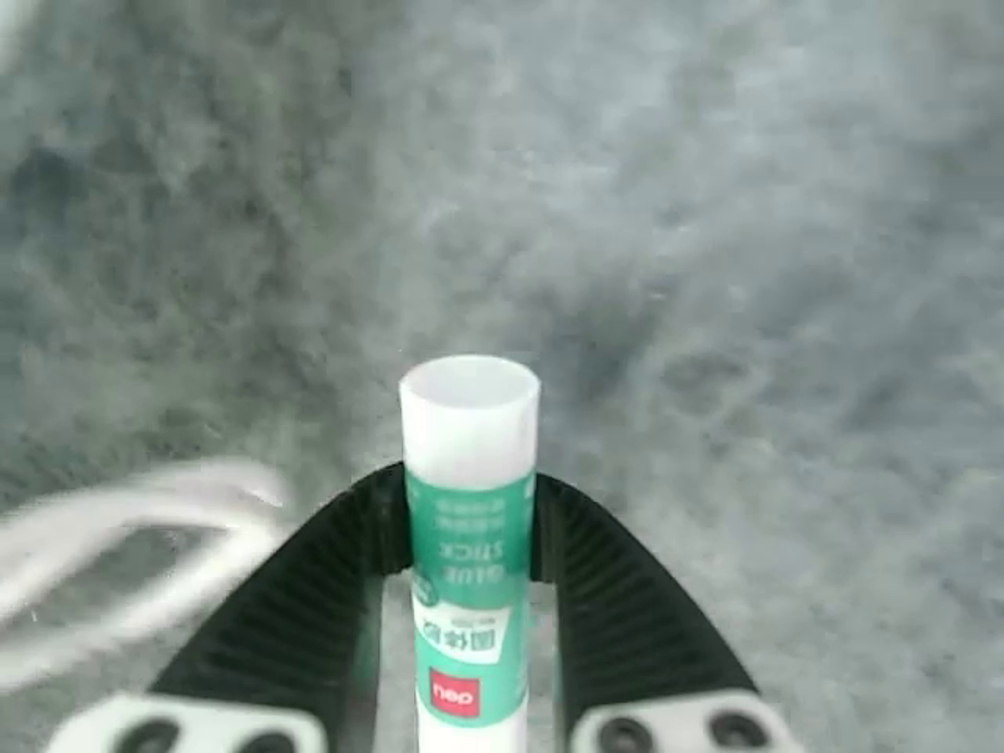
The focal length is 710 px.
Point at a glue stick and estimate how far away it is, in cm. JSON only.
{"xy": [468, 407], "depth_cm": 10.8}
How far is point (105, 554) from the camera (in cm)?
15.6
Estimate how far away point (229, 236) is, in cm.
12.7
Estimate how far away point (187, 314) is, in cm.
13.3
